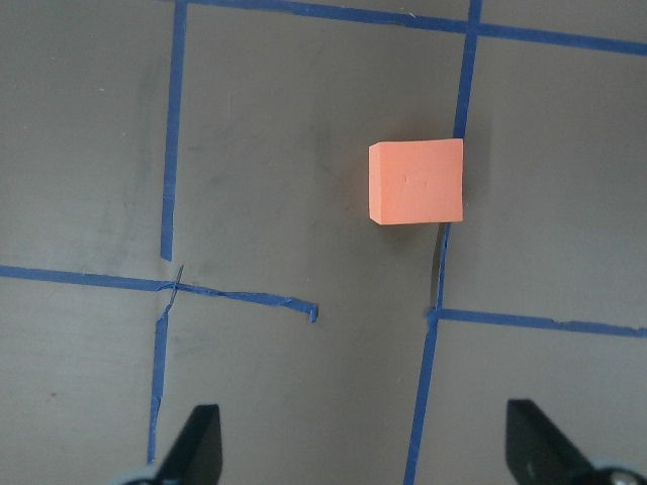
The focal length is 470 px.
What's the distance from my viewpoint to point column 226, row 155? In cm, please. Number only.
39
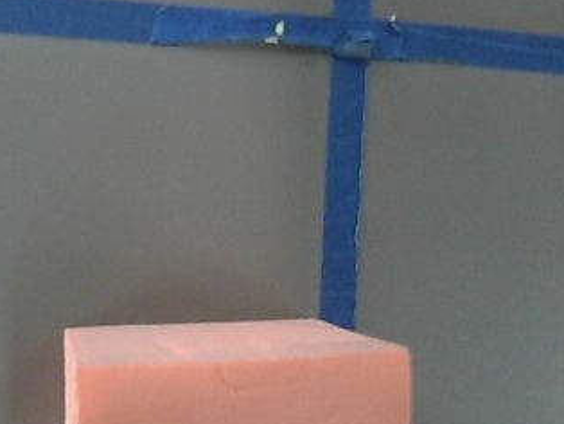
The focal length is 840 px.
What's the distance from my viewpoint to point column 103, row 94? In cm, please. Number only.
20
